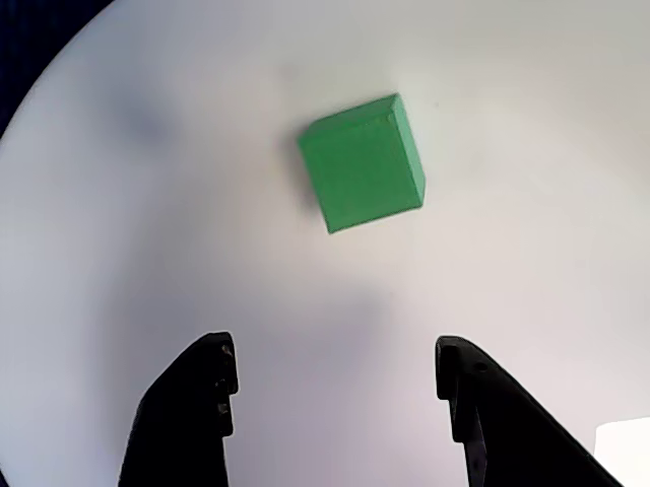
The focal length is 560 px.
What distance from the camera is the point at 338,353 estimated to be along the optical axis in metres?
0.148

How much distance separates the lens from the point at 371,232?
0.445ft

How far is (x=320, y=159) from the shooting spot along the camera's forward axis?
0.111 m

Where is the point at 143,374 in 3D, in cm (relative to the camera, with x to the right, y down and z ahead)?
(-6.9, 4.2, 15.7)

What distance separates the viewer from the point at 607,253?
12.7cm

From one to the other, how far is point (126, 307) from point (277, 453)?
0.210 ft

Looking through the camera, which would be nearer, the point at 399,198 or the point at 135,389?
the point at 399,198

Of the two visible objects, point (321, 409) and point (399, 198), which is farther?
point (321, 409)

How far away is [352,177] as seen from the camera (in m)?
0.111

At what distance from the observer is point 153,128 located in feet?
0.423

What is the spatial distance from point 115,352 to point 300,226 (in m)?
0.073

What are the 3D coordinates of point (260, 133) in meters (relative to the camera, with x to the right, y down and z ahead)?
(-0.026, -0.026, 0.132)

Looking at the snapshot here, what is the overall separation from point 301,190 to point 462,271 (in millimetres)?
44

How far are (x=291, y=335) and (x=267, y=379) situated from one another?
0.66 inches

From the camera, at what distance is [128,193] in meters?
0.137

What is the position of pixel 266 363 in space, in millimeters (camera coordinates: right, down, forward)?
(-28, 34, 151)

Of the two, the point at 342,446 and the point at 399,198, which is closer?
the point at 399,198

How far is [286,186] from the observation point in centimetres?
13.6

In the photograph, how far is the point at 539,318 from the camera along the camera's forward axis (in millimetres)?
136

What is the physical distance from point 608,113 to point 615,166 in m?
0.014
